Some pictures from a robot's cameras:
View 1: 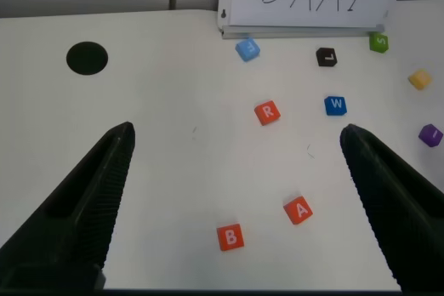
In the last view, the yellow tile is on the right.
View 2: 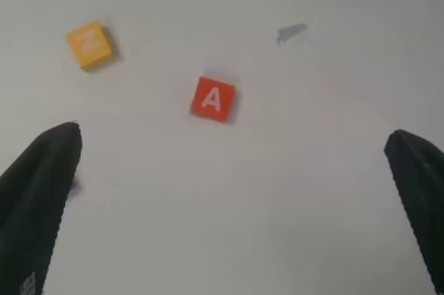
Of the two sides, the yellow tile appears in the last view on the left.
